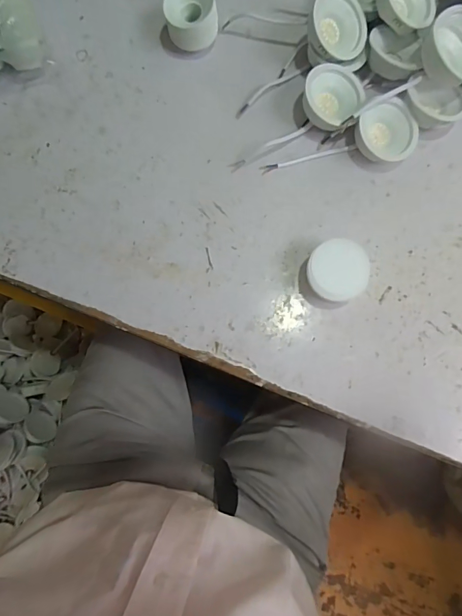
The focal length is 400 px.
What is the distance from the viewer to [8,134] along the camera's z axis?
479 millimetres

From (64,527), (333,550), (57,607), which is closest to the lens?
(57,607)

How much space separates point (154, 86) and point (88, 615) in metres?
0.512

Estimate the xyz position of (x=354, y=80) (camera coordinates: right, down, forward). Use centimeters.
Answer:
(13.9, -25.5, 45.3)

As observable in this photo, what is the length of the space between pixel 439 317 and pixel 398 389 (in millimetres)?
92

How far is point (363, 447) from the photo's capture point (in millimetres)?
1137

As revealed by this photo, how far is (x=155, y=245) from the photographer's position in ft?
1.501

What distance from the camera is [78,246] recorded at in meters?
0.460

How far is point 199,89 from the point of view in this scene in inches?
19.01

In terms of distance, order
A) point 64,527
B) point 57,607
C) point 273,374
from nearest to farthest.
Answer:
point 57,607 → point 64,527 → point 273,374

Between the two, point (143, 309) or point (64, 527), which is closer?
point (64, 527)

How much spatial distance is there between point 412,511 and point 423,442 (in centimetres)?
86.5

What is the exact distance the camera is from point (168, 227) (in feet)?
1.509

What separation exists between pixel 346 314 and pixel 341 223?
0.104 m

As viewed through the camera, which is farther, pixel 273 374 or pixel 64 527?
pixel 273 374

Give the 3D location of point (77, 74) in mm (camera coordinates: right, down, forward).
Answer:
(-184, -280, 484)

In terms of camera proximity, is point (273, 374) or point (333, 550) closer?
point (273, 374)

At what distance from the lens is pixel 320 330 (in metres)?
0.438

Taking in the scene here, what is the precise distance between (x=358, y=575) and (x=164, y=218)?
43.42 inches

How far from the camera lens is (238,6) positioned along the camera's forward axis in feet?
1.636

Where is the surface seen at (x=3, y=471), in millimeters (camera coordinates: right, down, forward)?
(-457, 327, 811)

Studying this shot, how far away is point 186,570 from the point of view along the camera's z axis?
0.276 m

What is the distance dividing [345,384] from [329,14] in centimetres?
40.9
